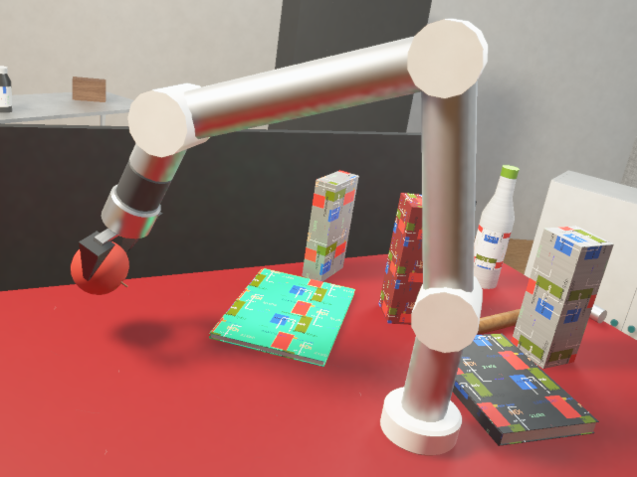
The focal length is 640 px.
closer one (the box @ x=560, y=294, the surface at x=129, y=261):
box @ x=560, y=294
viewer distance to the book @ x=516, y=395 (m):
0.852
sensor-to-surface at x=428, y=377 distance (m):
0.723
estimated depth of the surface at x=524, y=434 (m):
0.787
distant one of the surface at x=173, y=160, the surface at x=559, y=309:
surface at x=559, y=309
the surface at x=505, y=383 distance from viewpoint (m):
0.876
